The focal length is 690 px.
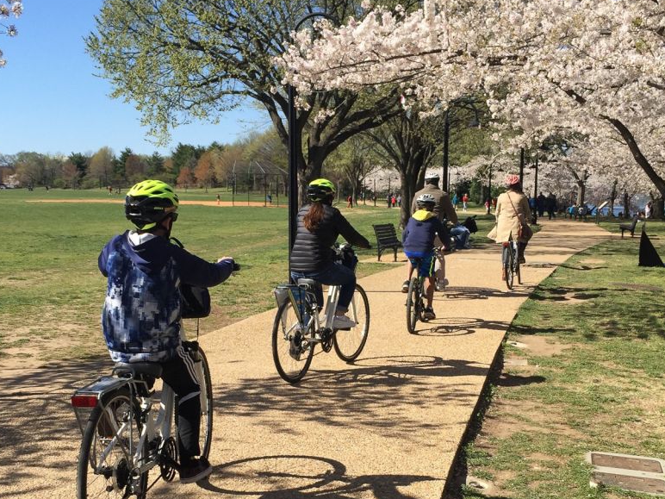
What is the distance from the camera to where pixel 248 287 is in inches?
535

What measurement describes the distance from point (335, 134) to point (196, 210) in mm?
39193

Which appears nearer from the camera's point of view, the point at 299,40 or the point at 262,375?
the point at 262,375

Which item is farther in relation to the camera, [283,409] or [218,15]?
[218,15]

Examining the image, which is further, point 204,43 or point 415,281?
point 204,43

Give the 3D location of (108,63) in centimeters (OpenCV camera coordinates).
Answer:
(-622, -517, 1913)

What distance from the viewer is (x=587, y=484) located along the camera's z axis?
440cm

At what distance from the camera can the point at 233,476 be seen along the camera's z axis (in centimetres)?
410

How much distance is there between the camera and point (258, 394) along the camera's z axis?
5.86 m

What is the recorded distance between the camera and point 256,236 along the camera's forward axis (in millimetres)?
29908

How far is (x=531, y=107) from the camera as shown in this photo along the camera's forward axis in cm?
1209

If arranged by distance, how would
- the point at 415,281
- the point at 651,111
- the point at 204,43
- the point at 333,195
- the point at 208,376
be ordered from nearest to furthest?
the point at 208,376, the point at 333,195, the point at 415,281, the point at 651,111, the point at 204,43

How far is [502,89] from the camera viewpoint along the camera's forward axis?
1477cm

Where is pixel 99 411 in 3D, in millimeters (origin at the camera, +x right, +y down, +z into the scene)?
(-1019, 708, 3008)

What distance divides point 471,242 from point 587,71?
1275 cm

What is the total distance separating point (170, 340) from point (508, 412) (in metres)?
3.43

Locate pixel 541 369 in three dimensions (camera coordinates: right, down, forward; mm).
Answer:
(2179, 1250, 7273)

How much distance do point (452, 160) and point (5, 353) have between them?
1259 inches

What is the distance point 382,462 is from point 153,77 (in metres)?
16.4

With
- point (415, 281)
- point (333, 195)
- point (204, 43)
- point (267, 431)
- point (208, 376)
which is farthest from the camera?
point (204, 43)

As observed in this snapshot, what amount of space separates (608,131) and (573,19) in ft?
19.8

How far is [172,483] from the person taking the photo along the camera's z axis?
4014 mm

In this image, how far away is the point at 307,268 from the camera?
622cm
